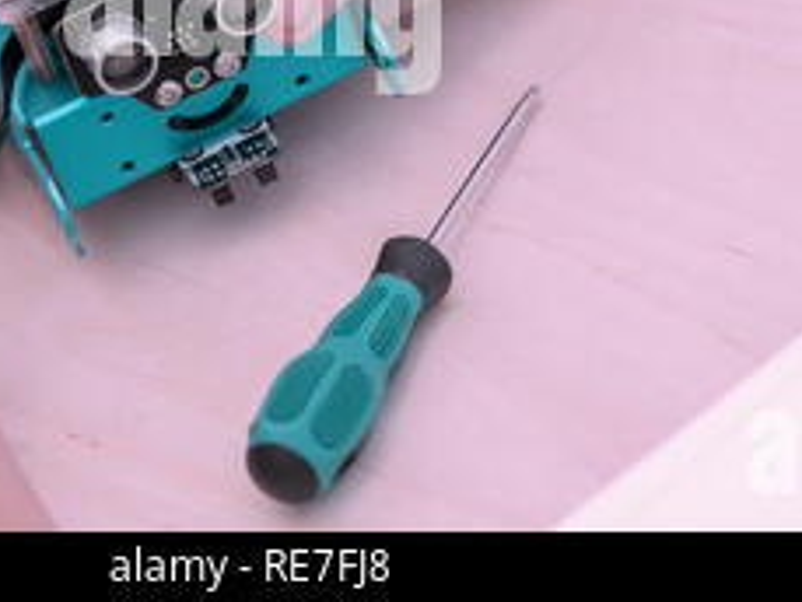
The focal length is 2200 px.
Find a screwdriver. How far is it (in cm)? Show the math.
Pixel: (362, 348)
Endpoints: (264, 491), (537, 89)
Apparent span = √((537 − 264)² + (491 − 89)²) = 486 px
Real span ≈ 11.4 cm
Distance = focal length × real span / apparent span = 2200 × 11.4 / 486 = 51.6 cm
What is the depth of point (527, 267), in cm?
54.2
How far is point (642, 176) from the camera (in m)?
0.553
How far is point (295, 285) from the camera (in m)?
0.553
